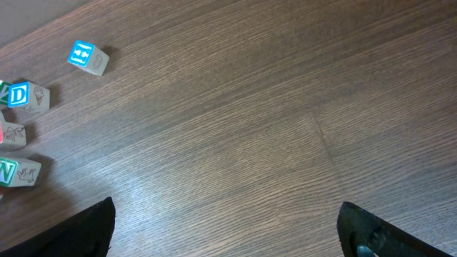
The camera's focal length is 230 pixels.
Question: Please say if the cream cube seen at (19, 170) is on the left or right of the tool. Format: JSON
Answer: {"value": "left"}

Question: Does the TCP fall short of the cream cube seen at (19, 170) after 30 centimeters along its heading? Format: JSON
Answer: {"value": false}

